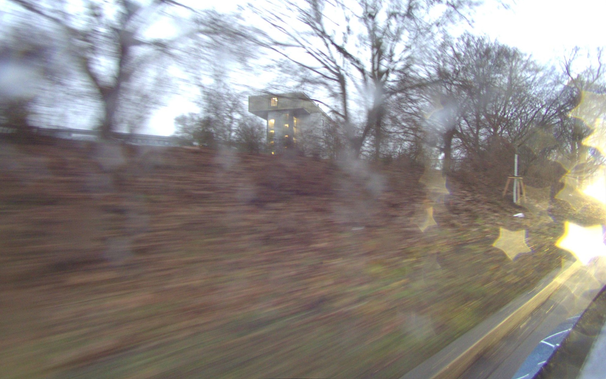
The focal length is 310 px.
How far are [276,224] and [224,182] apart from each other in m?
1.86

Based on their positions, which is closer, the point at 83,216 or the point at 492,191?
the point at 83,216

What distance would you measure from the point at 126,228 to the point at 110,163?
1.78m

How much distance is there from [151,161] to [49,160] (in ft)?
5.30

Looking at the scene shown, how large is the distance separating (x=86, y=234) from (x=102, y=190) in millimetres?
1379

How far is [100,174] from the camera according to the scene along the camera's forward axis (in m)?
5.45

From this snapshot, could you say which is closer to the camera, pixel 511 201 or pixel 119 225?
pixel 119 225

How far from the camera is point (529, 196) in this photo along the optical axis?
16.9 metres

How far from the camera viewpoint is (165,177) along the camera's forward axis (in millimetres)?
6151

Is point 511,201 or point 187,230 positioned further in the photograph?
point 511,201

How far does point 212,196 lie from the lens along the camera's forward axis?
20.1 feet

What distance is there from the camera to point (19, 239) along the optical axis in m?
3.56

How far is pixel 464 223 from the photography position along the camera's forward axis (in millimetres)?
8873

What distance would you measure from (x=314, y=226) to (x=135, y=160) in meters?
3.86

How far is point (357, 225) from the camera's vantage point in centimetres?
697

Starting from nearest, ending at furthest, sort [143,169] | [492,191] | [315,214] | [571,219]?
[143,169] → [315,214] → [571,219] → [492,191]

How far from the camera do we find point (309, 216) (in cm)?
664

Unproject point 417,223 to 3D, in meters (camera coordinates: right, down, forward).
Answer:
(2.91, 0.82, 8.04)

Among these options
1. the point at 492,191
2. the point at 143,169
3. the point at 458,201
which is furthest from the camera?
the point at 492,191

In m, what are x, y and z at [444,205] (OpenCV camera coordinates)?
(4.64, 0.51, 10.37)

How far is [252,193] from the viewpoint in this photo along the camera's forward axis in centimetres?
651

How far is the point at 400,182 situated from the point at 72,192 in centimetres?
933

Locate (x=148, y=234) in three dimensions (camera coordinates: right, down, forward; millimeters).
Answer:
(-2175, 605, 4400)
